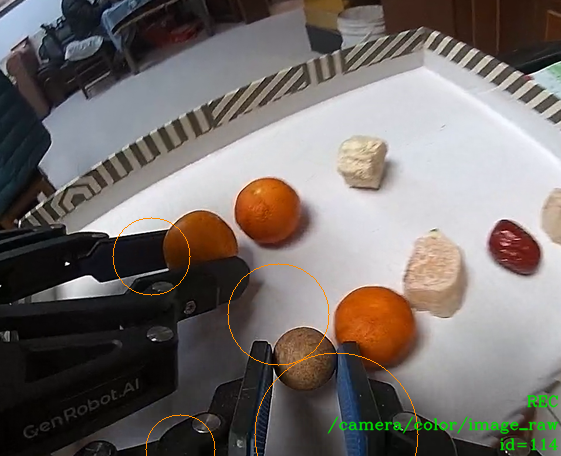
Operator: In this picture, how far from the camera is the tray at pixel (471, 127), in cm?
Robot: I'd estimate 20.8 centimetres.
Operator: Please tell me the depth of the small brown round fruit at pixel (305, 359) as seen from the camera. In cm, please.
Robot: Approximately 11.0 centimetres.
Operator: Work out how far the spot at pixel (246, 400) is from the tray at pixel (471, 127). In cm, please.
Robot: My estimate is 21.4 centimetres.
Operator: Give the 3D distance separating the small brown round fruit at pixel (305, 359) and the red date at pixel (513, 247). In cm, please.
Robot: I get 10.3 centimetres.
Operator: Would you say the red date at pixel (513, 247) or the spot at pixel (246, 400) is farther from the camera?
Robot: the red date at pixel (513, 247)
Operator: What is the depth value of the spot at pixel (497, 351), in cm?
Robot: 12.2 centimetres from the camera.
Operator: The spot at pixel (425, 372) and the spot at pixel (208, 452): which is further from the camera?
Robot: The spot at pixel (425, 372) sits farther back.
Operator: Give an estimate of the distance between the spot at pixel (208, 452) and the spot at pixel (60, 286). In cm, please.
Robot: approx 18.6 centimetres
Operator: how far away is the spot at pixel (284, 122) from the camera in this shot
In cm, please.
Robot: 24.6 centimetres or so.
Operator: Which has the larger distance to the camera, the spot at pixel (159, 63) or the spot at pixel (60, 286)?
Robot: The spot at pixel (159, 63) is deeper.
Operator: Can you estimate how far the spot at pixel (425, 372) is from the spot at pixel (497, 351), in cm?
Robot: Just about 3.3 centimetres.
